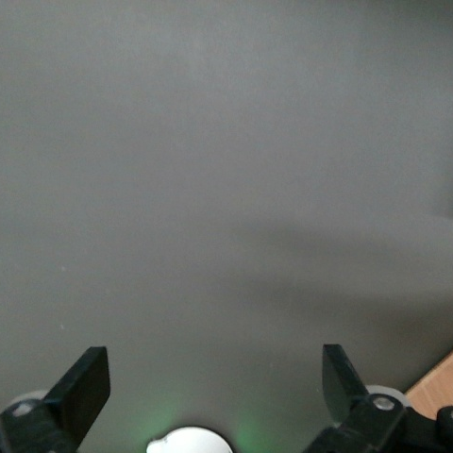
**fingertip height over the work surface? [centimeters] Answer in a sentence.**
The drop is 40.6 centimeters.

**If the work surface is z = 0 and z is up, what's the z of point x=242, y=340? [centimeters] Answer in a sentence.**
It's 0.0 centimeters up.

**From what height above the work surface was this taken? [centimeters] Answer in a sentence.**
The camera is at 54.7 centimeters.

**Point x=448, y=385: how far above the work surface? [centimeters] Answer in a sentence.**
Its height is 5.4 centimeters.

